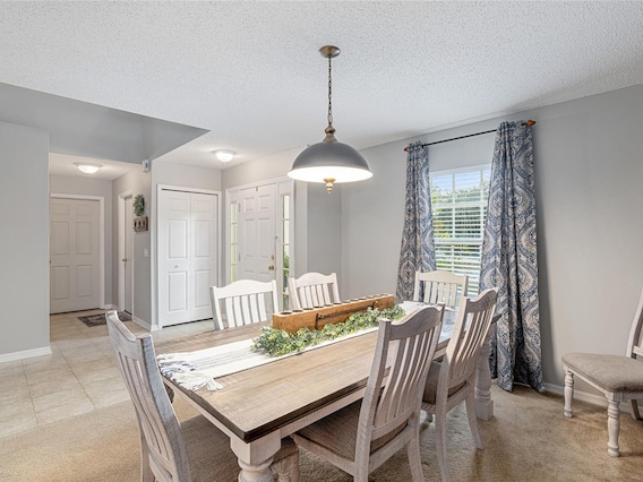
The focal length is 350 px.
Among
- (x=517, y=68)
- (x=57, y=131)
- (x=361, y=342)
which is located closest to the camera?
(x=361, y=342)

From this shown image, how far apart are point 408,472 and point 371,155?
330 cm

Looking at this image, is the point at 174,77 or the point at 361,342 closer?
the point at 361,342

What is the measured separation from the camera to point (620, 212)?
2575 mm

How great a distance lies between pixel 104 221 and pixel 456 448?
21.9ft

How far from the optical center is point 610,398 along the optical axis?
204 centimetres

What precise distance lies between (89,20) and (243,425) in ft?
6.91

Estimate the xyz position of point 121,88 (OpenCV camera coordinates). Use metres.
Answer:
(-1.50, -1.14, 2.63)

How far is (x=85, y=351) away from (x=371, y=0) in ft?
14.8

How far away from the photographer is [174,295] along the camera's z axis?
5.16 m

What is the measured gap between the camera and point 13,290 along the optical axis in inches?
149

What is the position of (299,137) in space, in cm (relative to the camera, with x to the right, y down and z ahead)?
(-25, -116, 387)

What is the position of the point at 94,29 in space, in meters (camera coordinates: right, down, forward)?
(-1.23, -1.15, 1.90)

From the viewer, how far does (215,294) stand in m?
2.28

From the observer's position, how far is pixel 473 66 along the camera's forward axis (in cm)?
227

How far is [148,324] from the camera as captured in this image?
5.05 m

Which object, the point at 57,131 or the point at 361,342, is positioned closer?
the point at 361,342

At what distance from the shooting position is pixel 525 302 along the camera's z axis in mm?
2912

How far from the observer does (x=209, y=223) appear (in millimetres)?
5570

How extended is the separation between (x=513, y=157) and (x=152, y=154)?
455 centimetres

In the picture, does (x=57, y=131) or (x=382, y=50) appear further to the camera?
(x=57, y=131)

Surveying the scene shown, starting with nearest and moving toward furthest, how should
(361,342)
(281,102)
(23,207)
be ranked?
1. (361,342)
2. (281,102)
3. (23,207)

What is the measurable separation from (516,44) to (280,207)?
313 cm
